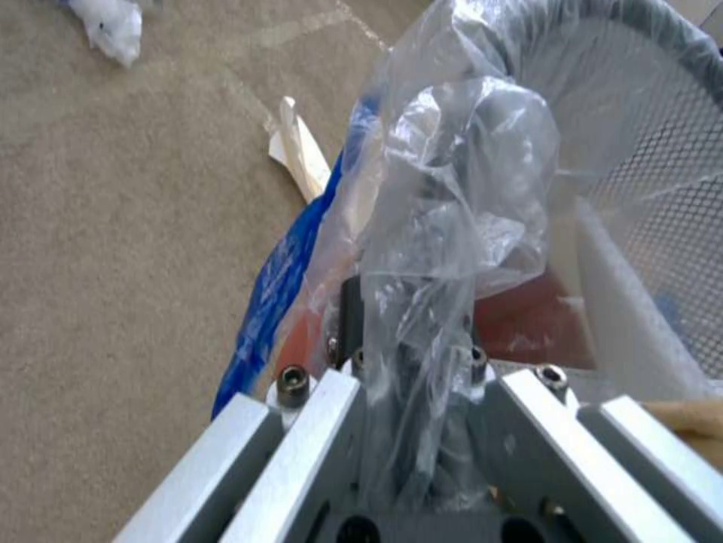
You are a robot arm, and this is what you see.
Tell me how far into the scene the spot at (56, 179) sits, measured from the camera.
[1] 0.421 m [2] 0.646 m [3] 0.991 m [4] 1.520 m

1

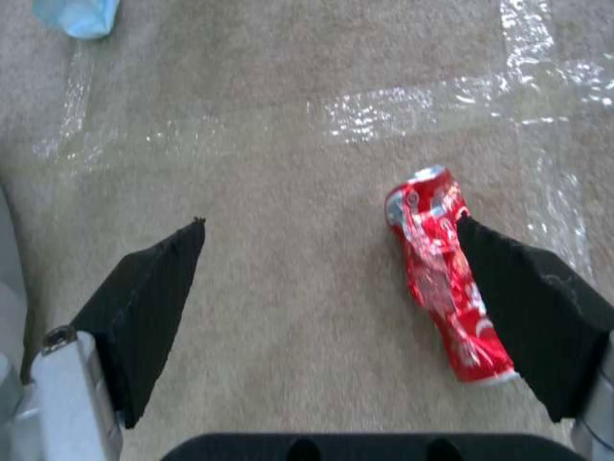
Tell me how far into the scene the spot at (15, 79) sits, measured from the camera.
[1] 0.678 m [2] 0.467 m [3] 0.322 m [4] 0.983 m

2

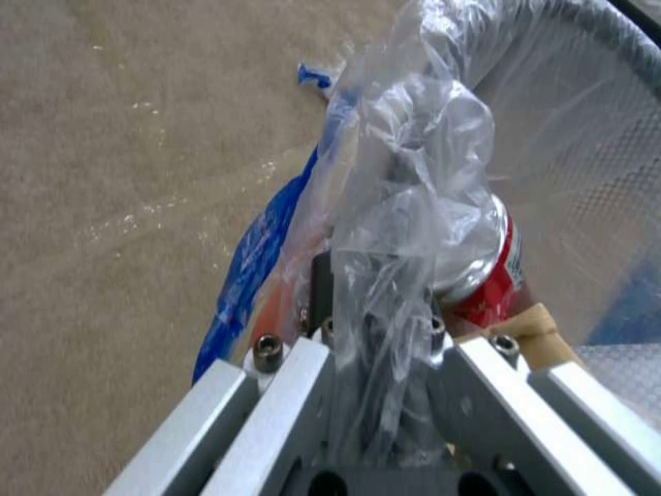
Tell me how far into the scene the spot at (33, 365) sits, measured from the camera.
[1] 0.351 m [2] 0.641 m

1

